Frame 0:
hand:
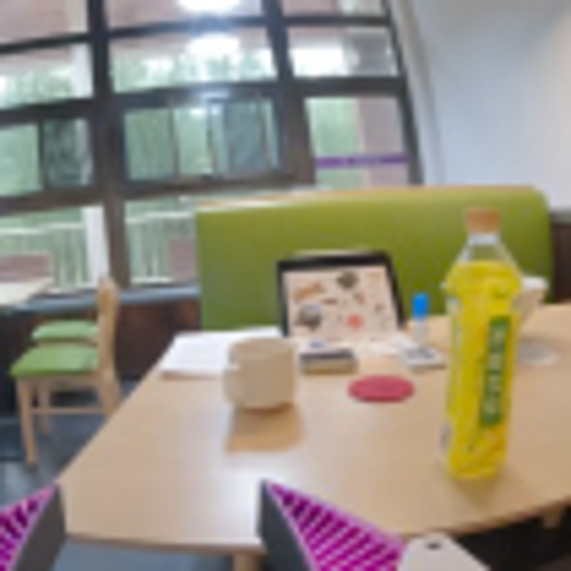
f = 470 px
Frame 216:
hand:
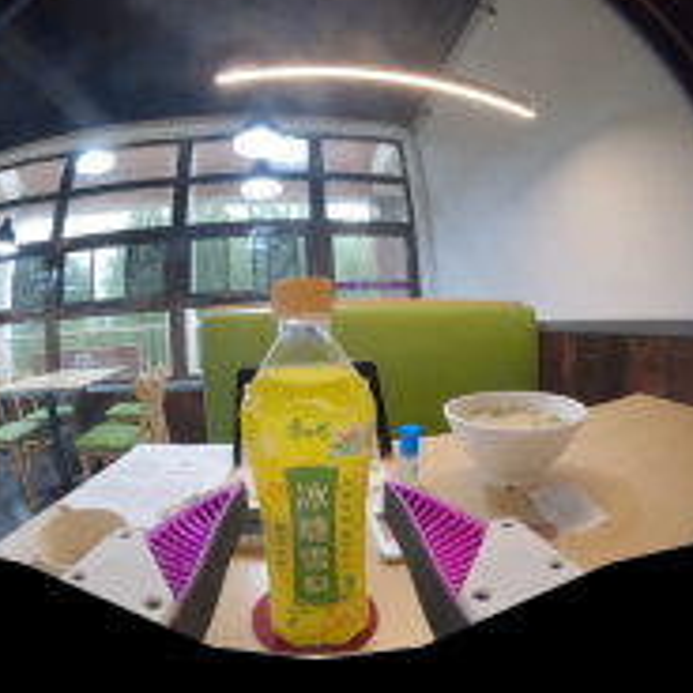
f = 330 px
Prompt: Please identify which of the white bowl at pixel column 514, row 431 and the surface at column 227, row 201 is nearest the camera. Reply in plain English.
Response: The white bowl at pixel column 514, row 431 is closest.

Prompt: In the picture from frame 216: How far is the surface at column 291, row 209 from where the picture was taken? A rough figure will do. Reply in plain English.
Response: It's roughly 2.8m from the lens.

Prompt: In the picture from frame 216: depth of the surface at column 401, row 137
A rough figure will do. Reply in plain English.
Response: It's 2.8m away.

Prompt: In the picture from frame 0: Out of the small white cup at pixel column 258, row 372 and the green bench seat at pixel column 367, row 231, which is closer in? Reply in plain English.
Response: Should be the small white cup.

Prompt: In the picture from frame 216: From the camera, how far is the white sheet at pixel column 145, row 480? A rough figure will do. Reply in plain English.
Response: About 0.4m.

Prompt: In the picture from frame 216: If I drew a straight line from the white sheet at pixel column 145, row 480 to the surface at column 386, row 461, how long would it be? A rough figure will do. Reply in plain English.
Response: Straight line: 0.4m.

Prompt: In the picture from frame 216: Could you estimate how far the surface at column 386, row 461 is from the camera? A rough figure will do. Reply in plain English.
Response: Around 0.5m.

